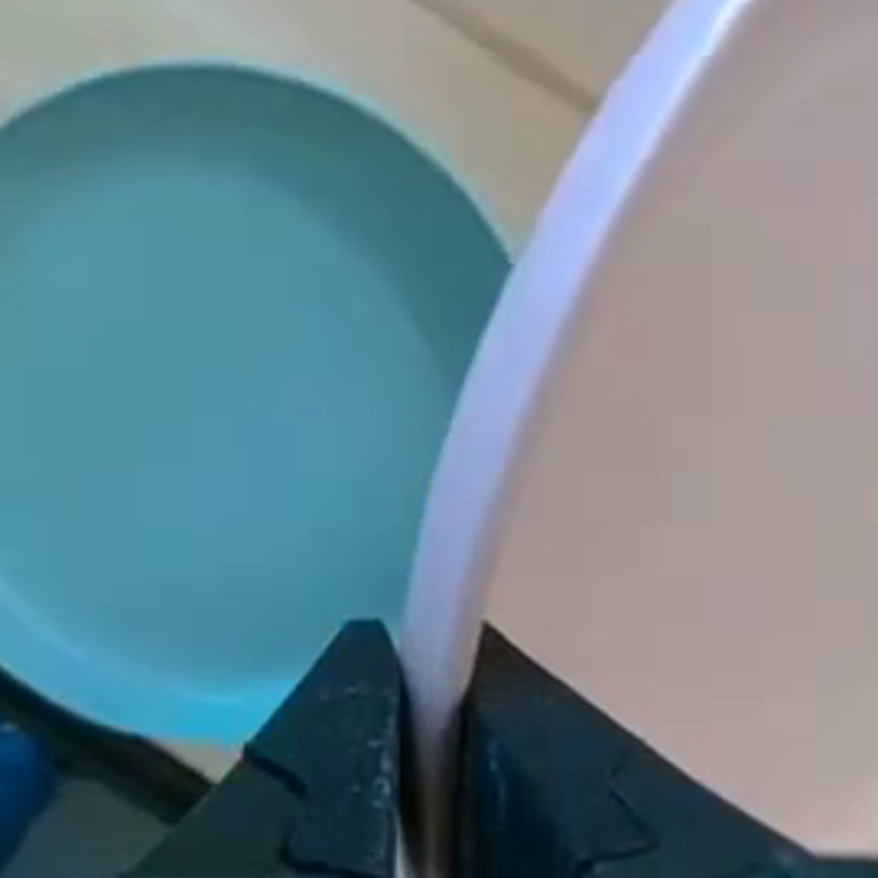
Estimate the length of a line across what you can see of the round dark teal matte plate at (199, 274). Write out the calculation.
Real span ≈ 18.6 cm
Edge pixels: (63, 703), (262, 74)
Apparent span = √((262 − 63)² + (703 − 74)²) = 660 px
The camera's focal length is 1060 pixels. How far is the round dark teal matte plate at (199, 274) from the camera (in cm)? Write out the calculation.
Depth = focal length × real span / apparent span = 1060 × 18.6 / 660 = 29.9 cm
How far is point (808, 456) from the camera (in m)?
0.138
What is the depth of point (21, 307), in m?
0.299
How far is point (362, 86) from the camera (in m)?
0.278
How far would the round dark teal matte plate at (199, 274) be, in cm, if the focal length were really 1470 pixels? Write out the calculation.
Depth = focal length × real span / apparent span = 1470 × 18.6 / 660 = 41.4 cm
